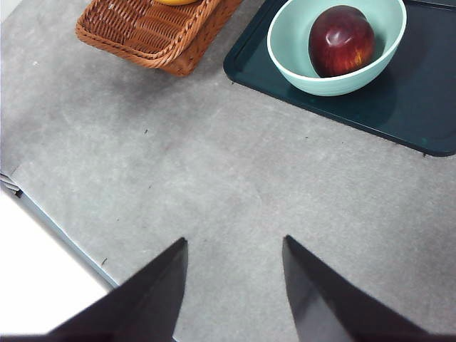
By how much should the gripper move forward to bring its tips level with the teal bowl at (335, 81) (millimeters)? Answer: 176 millimeters ahead.
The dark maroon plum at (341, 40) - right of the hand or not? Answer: Yes
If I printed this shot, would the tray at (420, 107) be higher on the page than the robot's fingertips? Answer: Yes.
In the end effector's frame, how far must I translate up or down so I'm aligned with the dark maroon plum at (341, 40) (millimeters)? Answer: Go 76 millimeters up.
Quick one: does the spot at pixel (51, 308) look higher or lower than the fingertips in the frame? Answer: In the frame, the spot at pixel (51, 308) appears lower than the fingertips.
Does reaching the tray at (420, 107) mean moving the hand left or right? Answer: Right, judging by the image.
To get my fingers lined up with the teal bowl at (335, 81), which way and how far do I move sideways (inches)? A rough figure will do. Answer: Looks like 3 inches right.
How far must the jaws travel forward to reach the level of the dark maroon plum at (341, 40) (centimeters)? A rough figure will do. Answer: That'd be 20 centimeters.
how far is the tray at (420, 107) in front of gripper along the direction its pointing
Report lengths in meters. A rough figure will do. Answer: Estimated 0.19 meters.
